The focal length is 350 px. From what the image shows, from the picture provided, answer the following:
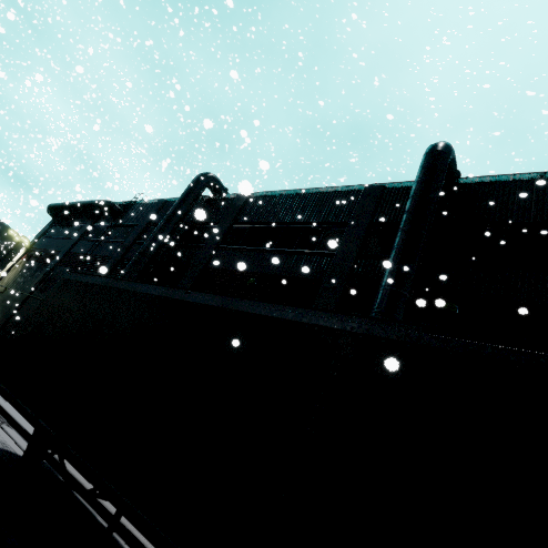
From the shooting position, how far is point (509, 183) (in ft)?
46.4

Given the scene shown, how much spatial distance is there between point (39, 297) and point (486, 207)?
1075 inches

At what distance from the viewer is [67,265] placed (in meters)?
26.3

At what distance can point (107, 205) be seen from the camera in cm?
2767

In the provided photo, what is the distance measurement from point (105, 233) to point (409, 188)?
22.4m

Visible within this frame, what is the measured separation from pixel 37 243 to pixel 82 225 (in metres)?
6.23

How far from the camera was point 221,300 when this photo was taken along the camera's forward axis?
17.3ft

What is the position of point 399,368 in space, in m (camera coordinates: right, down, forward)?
(1.17, 0.88, 3.53)

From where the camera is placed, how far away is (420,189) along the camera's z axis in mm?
13160

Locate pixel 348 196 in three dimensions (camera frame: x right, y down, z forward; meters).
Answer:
(3.56, -3.85, 17.53)

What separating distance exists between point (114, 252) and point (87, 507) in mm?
19712

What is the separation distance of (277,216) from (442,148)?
319 inches

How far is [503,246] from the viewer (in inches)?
504

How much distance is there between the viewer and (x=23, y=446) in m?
8.82

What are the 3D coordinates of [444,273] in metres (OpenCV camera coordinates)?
(5.84, -0.09, 12.92)

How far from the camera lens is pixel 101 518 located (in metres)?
7.15

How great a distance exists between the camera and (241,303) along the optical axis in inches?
198

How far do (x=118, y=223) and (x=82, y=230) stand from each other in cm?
434
